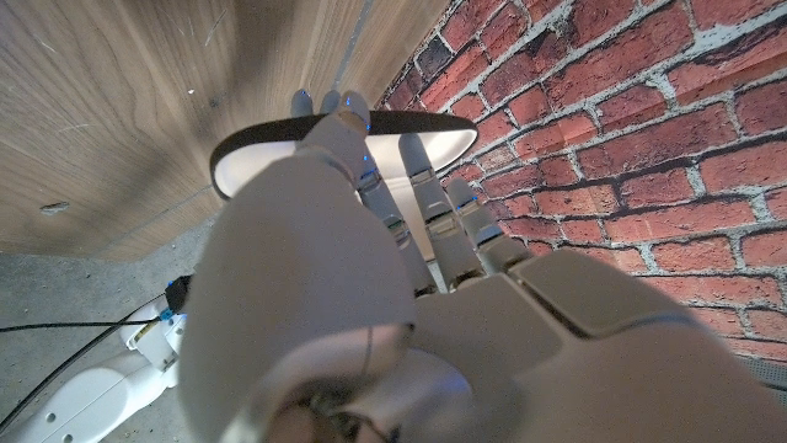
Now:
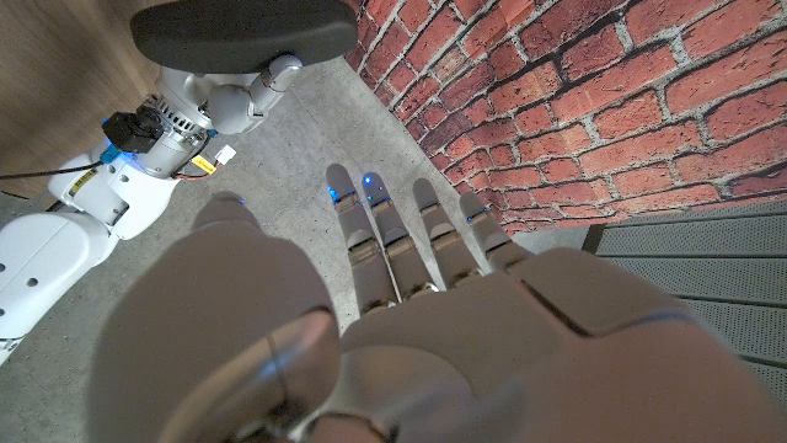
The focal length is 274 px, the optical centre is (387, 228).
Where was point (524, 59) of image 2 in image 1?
[579, 176]
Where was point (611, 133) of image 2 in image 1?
[672, 266]
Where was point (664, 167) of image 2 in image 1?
[733, 315]
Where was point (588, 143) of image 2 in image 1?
[643, 269]
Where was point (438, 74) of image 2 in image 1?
[483, 164]
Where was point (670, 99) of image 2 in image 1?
[747, 251]
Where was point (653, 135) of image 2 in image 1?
[722, 281]
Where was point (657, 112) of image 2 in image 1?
[729, 259]
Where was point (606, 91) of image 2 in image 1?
[670, 226]
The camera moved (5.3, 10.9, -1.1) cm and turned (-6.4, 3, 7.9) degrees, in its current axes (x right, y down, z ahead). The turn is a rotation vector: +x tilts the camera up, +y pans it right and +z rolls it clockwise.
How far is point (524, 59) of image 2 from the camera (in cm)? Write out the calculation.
Match in image 1: (579, 176)
Lens distortion: small, but non-square pixels can throw off triangulation
Depth ≈ 55.5 cm
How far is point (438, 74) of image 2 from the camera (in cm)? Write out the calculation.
Match in image 1: (483, 164)
Lens distortion: small, but non-square pixels can throw off triangulation
Depth ≈ 73.2 cm
